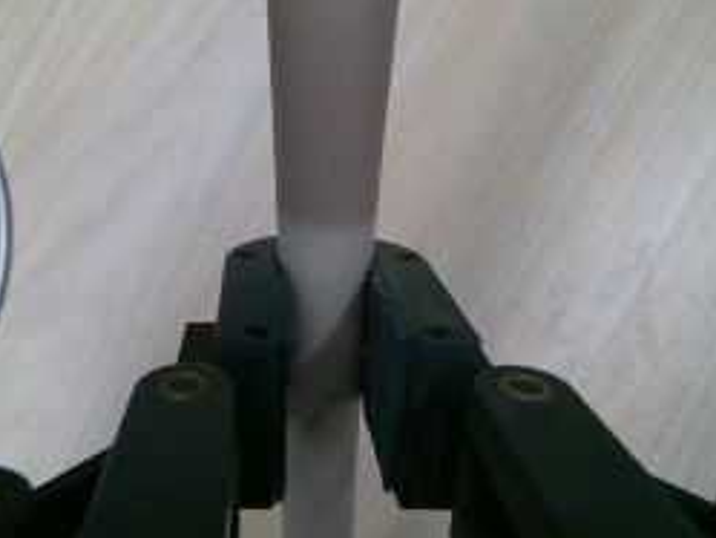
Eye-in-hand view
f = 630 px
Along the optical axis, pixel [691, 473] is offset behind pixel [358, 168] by 89 millimeters.
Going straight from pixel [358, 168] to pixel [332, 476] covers 56 millimeters.
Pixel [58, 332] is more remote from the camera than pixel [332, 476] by 66 millimeters.
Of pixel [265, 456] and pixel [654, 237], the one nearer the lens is pixel [265, 456].
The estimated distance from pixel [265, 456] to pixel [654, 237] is 142 millimeters.
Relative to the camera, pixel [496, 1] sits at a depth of 194 millimeters.
